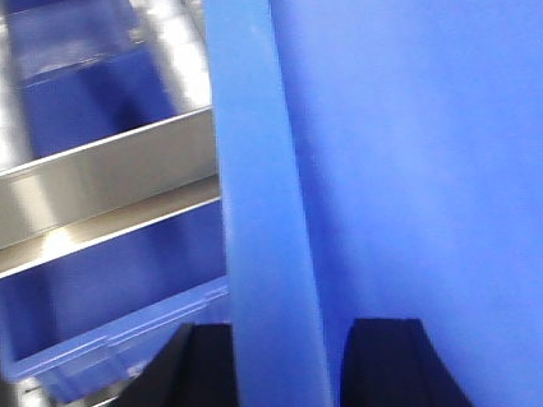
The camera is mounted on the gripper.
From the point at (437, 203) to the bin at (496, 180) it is 3.3 centimeters.
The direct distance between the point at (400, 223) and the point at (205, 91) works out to 19.4 centimeters.
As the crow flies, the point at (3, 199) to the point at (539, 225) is 30.4 centimeters.
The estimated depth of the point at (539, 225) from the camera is 29.2 centimeters.
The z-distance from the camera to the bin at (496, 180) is 30.3 centimeters.
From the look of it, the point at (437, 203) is 29.5 centimeters from the camera.
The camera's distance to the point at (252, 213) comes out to 12.3 centimeters.
